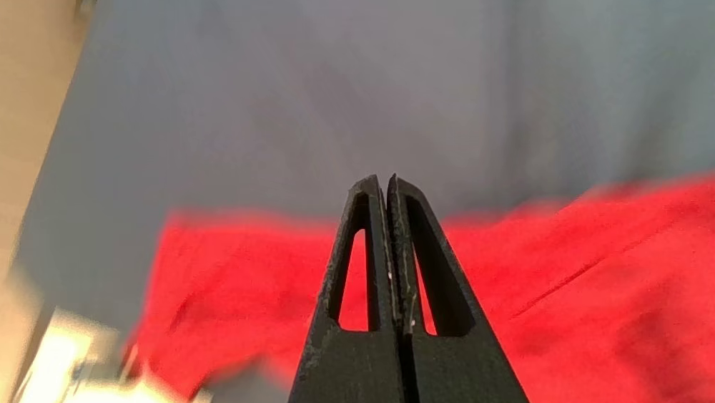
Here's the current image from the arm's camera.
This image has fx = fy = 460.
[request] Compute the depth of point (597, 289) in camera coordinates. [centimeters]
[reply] 31.0
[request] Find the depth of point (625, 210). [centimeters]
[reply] 34.1
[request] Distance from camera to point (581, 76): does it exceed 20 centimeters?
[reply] yes
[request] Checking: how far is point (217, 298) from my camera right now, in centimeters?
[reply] 45.7
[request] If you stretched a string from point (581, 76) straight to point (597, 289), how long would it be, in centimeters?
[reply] 18.8
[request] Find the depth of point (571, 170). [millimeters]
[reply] 375
